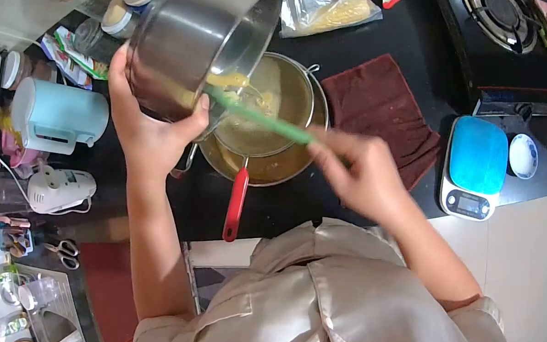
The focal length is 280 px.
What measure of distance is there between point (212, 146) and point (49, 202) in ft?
1.53

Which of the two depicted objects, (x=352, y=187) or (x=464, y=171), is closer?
(x=352, y=187)

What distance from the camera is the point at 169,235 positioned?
0.31 m

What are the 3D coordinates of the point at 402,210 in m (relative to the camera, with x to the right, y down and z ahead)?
(0.144, 0.042, 0.289)

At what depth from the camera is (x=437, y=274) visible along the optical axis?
11.14 inches

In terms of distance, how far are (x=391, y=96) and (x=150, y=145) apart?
473 millimetres

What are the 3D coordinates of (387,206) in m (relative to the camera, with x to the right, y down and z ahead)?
(0.123, 0.036, 0.285)

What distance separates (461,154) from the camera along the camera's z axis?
471mm

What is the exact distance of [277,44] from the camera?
3.311 feet

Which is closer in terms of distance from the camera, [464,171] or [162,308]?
[162,308]

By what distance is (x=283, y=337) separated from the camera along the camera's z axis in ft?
0.65

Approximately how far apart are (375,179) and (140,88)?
25.7 centimetres

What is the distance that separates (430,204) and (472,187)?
0.10 metres

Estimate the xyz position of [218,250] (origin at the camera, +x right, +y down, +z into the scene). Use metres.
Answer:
(-0.277, 0.407, 1.392)

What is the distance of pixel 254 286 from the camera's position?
246mm

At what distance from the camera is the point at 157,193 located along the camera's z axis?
0.931ft

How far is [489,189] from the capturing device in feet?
1.49

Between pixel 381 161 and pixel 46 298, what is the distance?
1.22 meters

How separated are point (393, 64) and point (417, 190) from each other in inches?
10.26

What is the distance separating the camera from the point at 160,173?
0.905 ft
